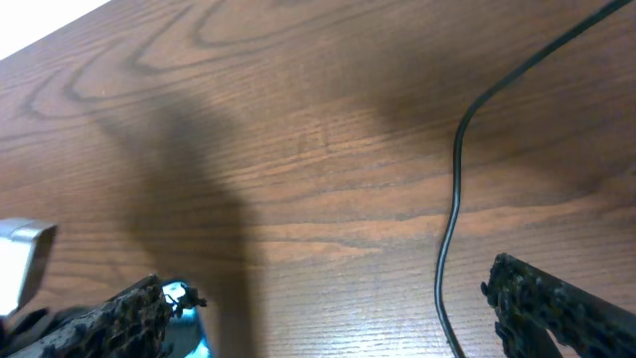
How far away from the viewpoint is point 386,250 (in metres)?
0.242

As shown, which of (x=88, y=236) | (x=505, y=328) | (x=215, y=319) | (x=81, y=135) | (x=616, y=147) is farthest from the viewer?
(x=81, y=135)

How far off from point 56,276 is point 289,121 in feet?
1.077

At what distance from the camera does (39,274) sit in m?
0.170

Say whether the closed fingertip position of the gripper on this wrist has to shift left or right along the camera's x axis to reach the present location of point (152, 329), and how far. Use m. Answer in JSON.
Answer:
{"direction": "left", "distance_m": 0.046}

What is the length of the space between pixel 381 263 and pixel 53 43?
52.1 centimetres

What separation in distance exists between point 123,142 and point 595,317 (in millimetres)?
408

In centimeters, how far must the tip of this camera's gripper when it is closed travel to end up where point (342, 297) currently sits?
16.5

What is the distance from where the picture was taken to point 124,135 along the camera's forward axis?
0.362 metres

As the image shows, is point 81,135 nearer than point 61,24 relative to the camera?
Yes

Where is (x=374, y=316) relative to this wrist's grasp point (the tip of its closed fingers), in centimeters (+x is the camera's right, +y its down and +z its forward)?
(4.4, 6.8, 14.3)

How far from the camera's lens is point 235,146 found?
0.306 m

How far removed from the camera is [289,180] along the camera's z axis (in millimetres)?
279

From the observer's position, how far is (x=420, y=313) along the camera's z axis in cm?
22.7

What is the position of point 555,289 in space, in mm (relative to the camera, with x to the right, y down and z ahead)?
(51, 24, 68)

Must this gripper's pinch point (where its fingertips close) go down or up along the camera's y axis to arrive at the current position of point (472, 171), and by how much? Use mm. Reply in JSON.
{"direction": "up", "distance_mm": 39}

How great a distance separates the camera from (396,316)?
0.232 metres

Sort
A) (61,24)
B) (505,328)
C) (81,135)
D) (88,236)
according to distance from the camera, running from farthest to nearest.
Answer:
(61,24) → (81,135) → (88,236) → (505,328)

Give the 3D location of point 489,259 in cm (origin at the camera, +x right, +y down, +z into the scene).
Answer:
(11.8, 5.5, 21.7)

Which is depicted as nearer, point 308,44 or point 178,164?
point 308,44

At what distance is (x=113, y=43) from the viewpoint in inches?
15.55

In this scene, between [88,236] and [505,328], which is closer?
[505,328]

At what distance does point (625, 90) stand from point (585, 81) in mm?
22

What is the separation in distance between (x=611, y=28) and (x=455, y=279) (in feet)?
0.648

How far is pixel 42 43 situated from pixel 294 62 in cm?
40.5

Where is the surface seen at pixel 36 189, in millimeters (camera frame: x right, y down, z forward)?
(-353, 15, 405)

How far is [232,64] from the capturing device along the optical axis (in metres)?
0.323
